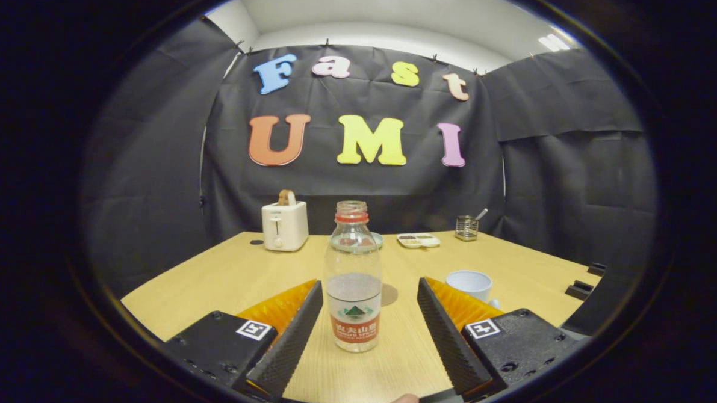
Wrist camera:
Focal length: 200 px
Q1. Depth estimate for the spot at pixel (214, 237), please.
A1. 796 millimeters.

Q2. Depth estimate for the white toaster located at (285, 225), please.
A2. 574 millimeters.

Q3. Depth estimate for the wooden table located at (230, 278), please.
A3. 345 millimeters.

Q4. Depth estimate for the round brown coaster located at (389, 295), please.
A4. 336 millimeters.

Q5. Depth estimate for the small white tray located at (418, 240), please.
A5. 703 millimeters.

